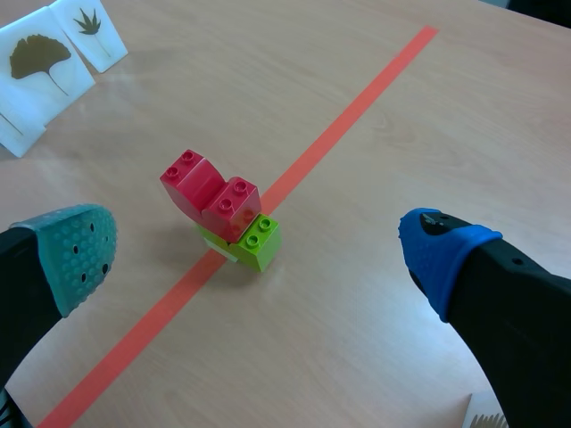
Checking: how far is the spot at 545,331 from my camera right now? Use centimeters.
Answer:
6 centimeters
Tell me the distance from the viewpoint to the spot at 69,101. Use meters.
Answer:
0.42 meters
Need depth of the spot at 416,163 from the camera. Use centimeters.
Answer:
36 centimeters
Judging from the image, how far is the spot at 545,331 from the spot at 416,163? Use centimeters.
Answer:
32 centimeters
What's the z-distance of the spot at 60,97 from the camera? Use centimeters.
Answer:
41 centimeters
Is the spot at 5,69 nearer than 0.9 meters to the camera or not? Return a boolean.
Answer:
true
